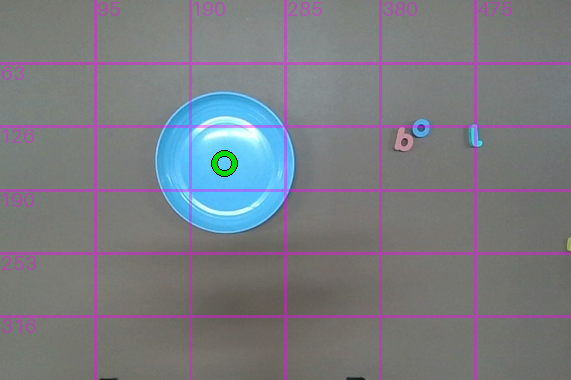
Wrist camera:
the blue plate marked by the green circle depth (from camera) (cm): 56
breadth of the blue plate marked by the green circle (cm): 20
